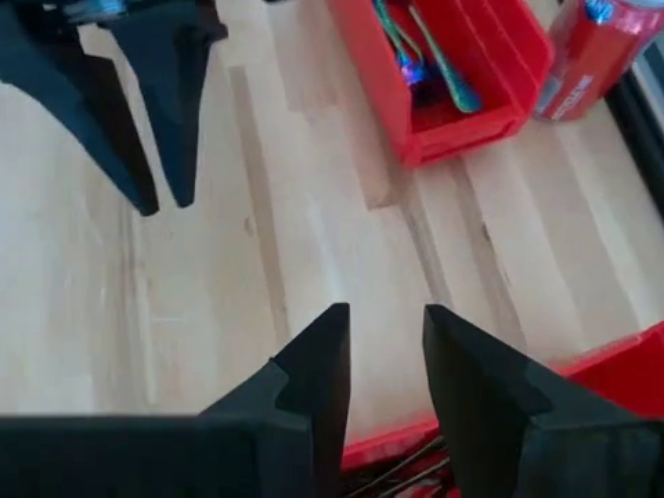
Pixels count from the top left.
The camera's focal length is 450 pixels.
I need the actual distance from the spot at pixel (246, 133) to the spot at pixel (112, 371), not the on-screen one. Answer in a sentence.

The distance of the spot at pixel (246, 133) from the spot at pixel (112, 371) is about 20.8 cm.

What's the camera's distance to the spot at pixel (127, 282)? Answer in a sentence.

The distance from the camera to the spot at pixel (127, 282) is 33.9 cm.

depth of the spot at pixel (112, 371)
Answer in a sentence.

Measured from the camera, the spot at pixel (112, 371) is 32.0 cm away.

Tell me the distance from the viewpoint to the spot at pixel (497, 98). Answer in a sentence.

Seen from the camera, the spot at pixel (497, 98) lies at a depth of 33.9 cm.

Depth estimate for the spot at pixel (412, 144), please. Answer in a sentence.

The depth of the spot at pixel (412, 144) is 31.8 cm.

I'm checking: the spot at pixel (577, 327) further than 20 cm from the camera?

yes

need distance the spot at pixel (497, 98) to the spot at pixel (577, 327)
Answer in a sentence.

The direct distance between the spot at pixel (497, 98) and the spot at pixel (577, 327) works out to 18.2 cm.

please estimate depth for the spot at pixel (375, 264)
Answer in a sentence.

From the viewpoint of this photo, the spot at pixel (375, 264) is 34.1 cm away.

